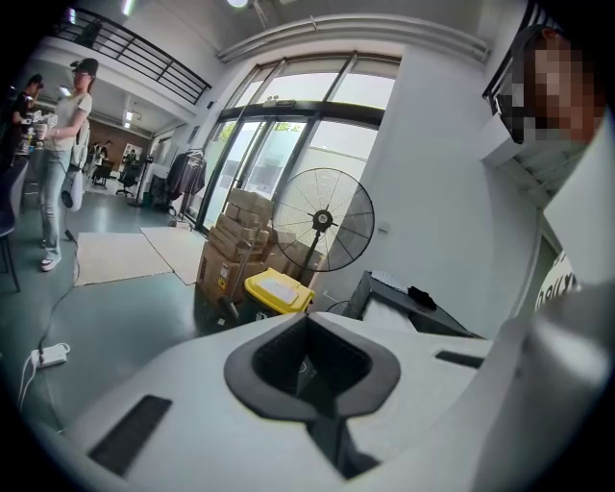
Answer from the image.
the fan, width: 0.787 m
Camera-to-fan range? 1.012 m
